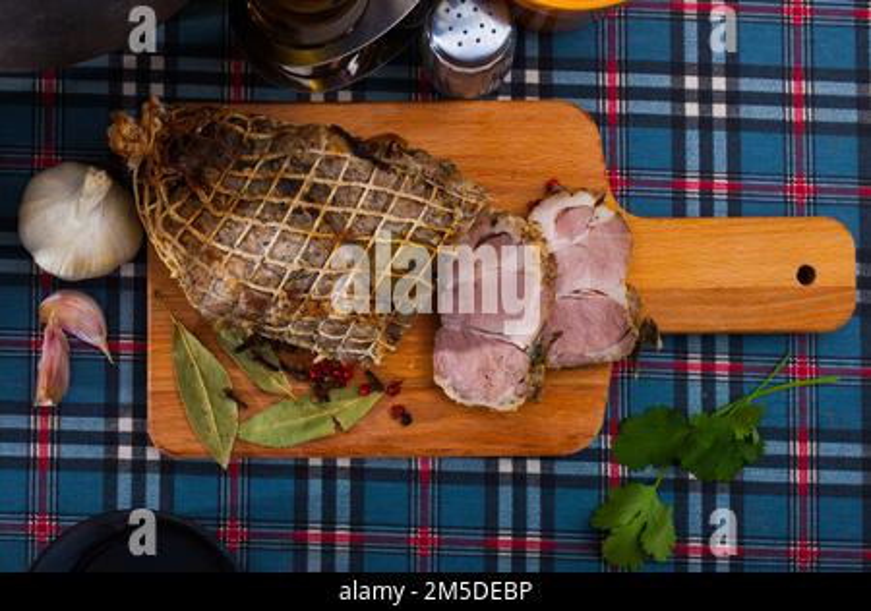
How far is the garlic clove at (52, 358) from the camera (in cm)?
93.8
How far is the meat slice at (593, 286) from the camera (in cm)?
93.0
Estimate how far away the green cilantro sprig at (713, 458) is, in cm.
94.4
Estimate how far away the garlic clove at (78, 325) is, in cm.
93.6
